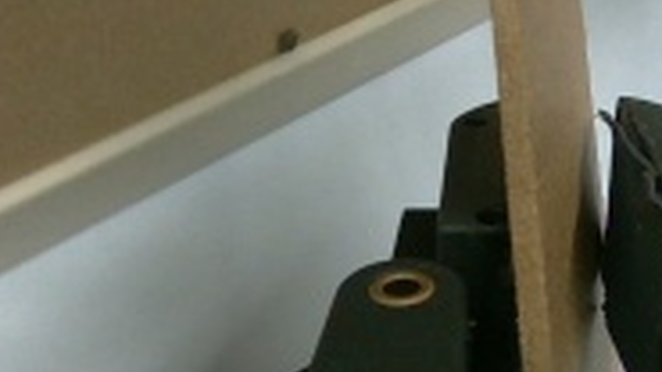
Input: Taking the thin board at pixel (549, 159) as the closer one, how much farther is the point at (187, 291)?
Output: About 10.7 cm.
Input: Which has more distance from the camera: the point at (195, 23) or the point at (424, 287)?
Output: The point at (195, 23).
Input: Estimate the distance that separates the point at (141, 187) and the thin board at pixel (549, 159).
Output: About 13.2 cm.
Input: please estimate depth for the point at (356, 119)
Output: About 20.4 cm.
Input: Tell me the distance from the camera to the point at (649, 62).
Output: About 21.3 cm.
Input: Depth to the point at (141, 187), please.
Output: About 19.0 cm.
